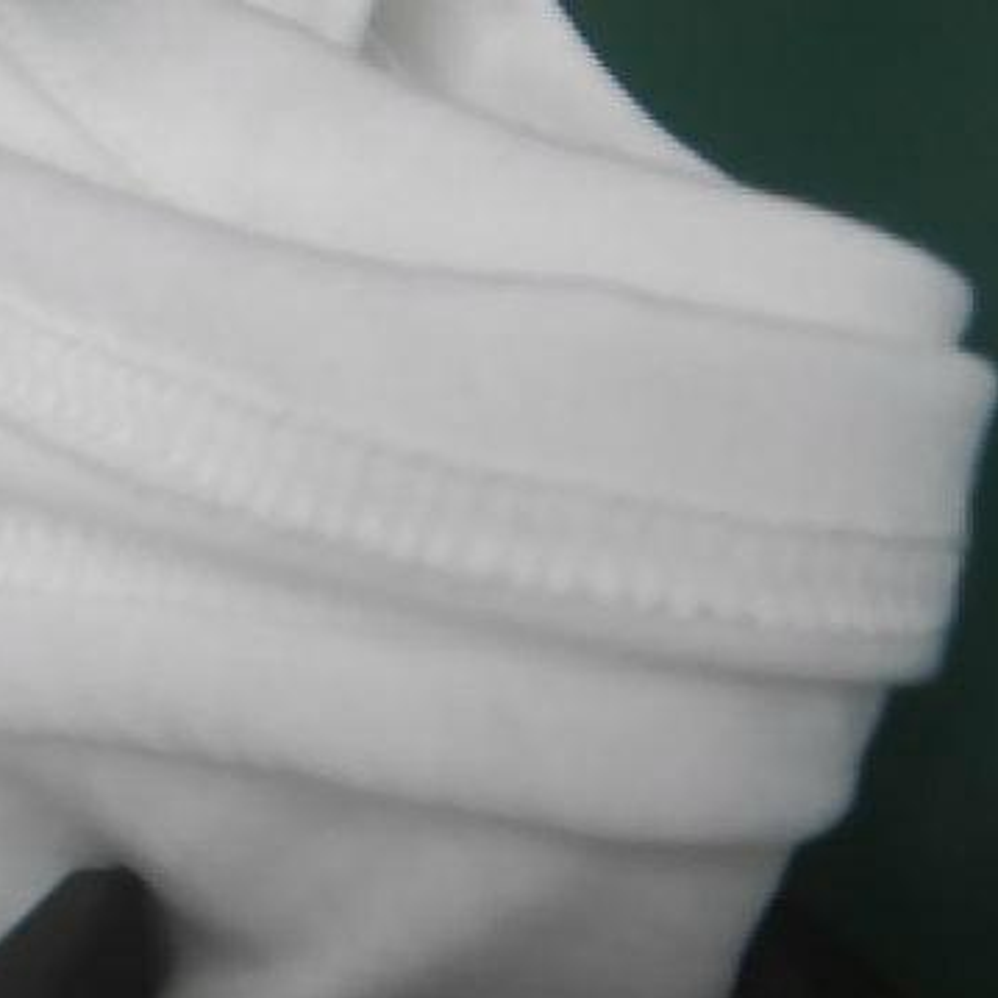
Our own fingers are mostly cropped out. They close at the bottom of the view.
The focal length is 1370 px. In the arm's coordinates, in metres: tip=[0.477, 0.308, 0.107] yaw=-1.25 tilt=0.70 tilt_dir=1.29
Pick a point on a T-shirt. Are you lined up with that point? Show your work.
T-shirt: at (329, 418)
Going straight down, the gripper lands at: (398, 963)
Offset right in the image ≈ 0.015 m (measured parallel to the ground, though from here the point appears left of the landing spot)
Offset up in the image ≈ 0.044 m
Image right, in the arm's axes = (cos(yaw), sin(yaw)) = (cos(-1.25), sin(-1.25)) = (0.315, -0.949)
Image up, in the arm's axes = (-sin(yaw), cos(yaw)) = (0.949, 0.315)
Move = offset right × image right + offset up × image up = 0.015 × (0.315, -0.949) + 0.044 × (0.949, 0.315) = (0.046, 0.000) m
Target = tip + move = (0.477, 0.308) + (0.046, 0.000) = (0.523, 0.308) m
Length of the move = √(0.046² + 0.000²) = 0.046 m
Lined up (within 0.02 m)? 0.046 ≥ 0.02, so no
